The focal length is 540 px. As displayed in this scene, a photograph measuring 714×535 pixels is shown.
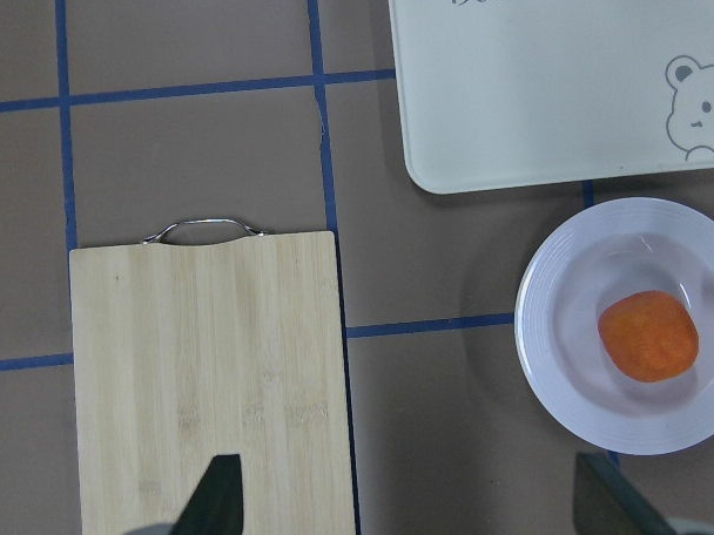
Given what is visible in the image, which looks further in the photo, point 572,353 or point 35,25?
point 35,25

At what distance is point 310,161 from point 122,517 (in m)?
0.364

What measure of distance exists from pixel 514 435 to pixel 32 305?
1.518 ft

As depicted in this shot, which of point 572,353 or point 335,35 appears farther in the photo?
point 335,35

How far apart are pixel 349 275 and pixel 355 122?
0.474ft

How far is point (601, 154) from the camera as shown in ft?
1.678

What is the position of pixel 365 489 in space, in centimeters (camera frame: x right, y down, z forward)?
(0.8, 20.4, 49.7)

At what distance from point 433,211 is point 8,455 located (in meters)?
0.452

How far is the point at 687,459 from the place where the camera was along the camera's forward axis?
1.634 ft

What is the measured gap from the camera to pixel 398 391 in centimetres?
50.2

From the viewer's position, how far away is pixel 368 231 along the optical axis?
0.511m

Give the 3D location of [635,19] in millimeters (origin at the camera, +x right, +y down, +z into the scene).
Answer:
(266, -237, 519)

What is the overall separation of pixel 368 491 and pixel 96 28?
0.504 m

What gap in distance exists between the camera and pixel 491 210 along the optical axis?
511 millimetres

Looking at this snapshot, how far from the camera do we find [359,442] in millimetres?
500

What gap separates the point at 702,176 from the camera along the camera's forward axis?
1.682ft

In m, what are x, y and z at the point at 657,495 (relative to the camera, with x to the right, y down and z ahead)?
(0.276, 0.211, 0.496)

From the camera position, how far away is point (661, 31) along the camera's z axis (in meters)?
0.518

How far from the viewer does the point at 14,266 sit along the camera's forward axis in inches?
20.04

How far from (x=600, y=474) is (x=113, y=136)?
0.512m

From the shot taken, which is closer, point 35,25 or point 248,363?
point 248,363
